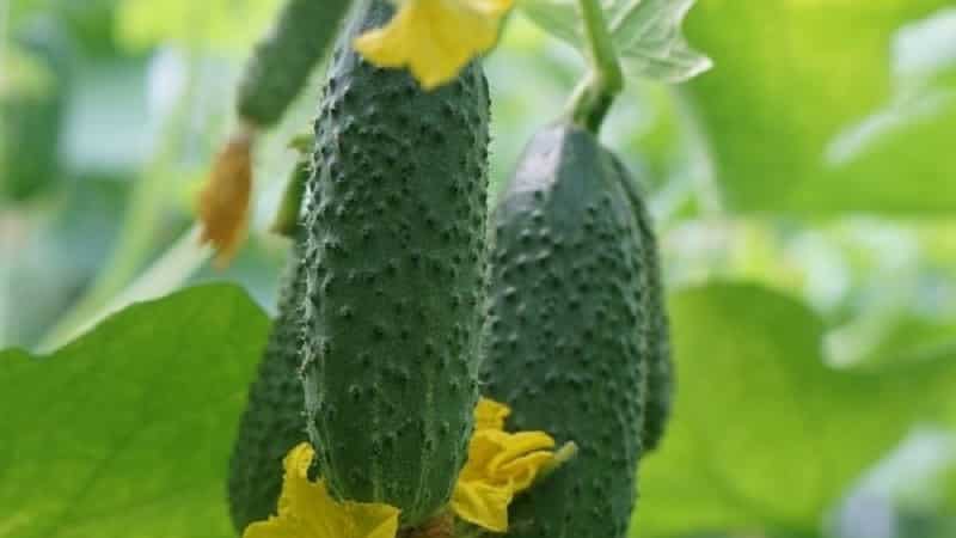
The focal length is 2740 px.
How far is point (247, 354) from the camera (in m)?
0.64
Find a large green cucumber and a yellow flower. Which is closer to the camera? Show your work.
Large green cucumber: at (655, 321), depth ≈ 60.8 cm
Yellow flower: at (497, 468), depth ≈ 53.6 cm
Comparison: 53.6 < 60.8
Closer: yellow flower
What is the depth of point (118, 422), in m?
0.63
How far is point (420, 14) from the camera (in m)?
0.46
